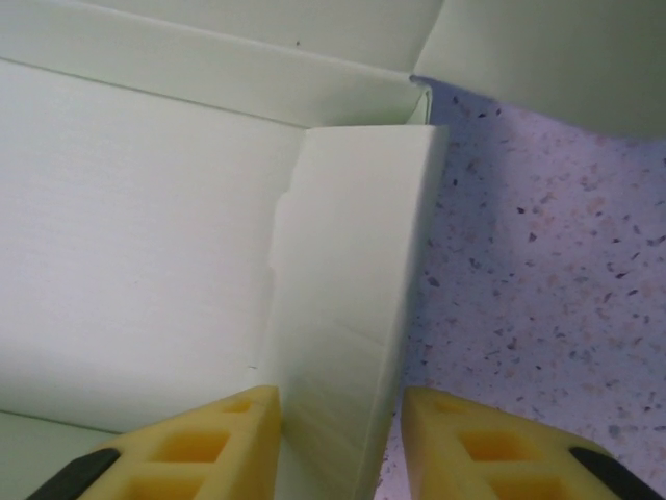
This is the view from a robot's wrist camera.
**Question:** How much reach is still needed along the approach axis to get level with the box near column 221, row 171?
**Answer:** 1.7 in.

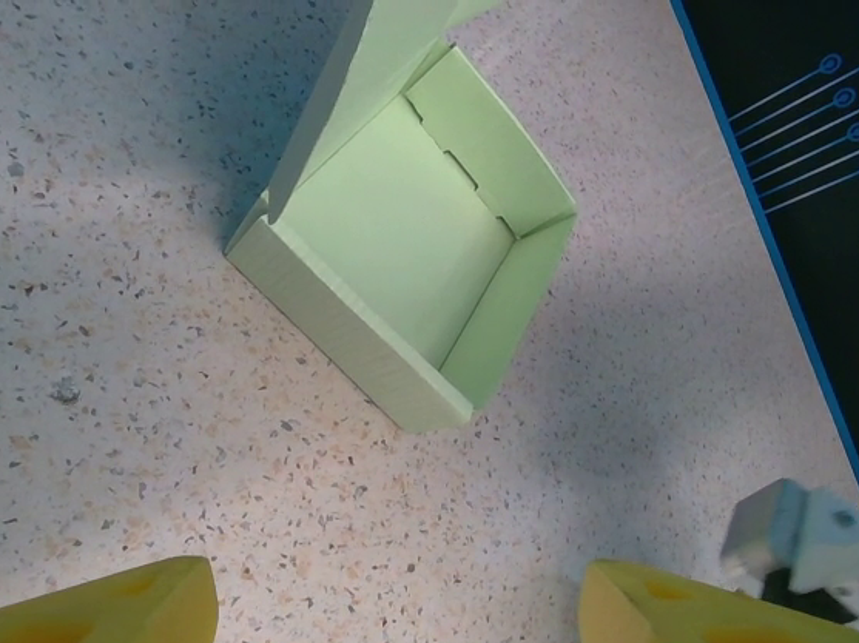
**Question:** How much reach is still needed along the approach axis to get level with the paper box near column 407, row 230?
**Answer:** 8.5 in.

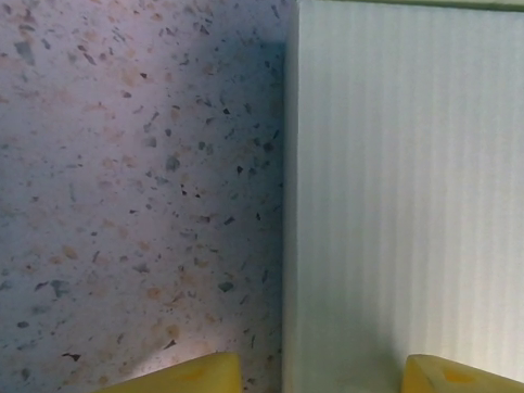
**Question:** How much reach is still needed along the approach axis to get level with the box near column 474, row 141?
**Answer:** 1.3 in.

